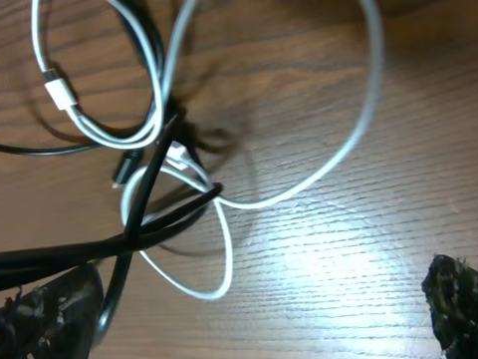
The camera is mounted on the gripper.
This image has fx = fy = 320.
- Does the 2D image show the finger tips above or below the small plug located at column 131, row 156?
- Below
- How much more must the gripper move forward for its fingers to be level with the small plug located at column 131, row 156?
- 11.8 cm
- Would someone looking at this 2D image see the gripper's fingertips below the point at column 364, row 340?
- No
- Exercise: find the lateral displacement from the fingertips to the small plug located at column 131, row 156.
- Left by 7.9 cm
